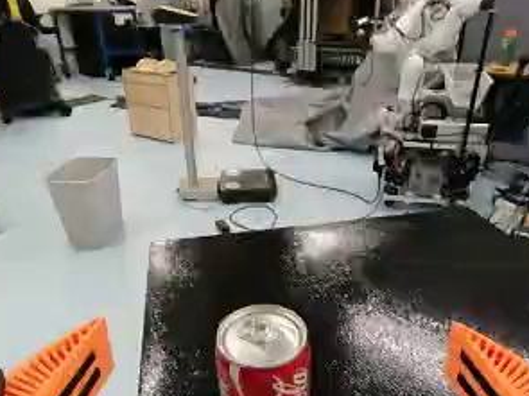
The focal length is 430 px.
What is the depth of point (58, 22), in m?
6.201
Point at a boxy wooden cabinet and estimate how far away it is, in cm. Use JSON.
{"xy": [151, 106], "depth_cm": 355.1}
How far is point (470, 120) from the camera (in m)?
2.195
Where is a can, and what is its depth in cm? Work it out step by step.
Pixel: (266, 393)
Edges: (219, 391), (309, 391)
Apparent size = 309 - 219 = 90 px
True size ~ 5.5 cm
Depth = focal length * true size / apparent size = 430 * 5.5 / 90 = 26.3 cm
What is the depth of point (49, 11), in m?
5.785
